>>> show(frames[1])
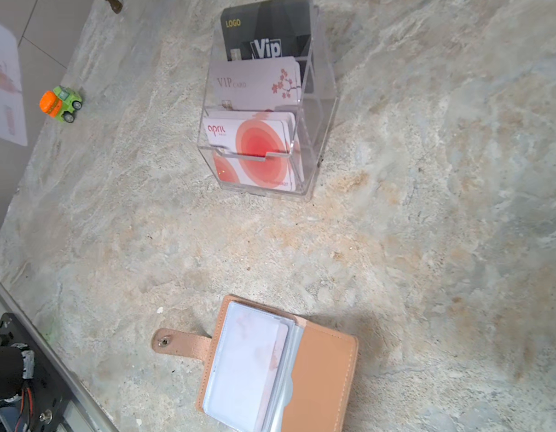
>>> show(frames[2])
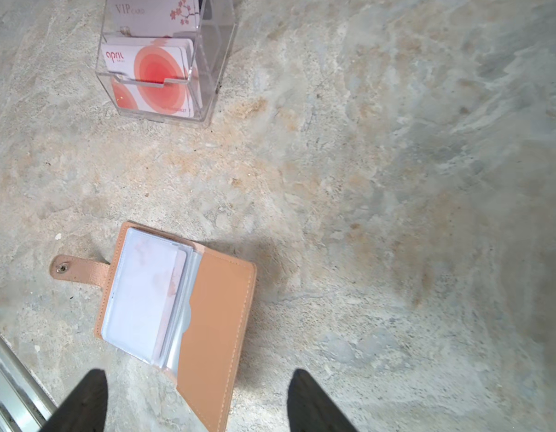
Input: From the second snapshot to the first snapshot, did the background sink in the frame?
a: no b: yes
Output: b
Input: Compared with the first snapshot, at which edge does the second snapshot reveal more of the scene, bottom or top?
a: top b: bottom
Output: b
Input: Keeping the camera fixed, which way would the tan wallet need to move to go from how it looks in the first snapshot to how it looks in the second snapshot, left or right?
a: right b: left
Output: b
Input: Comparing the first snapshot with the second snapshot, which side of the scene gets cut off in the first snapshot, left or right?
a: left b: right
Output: b
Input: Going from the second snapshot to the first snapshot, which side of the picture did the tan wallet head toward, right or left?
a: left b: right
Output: b
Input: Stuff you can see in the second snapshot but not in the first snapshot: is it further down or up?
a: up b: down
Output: b
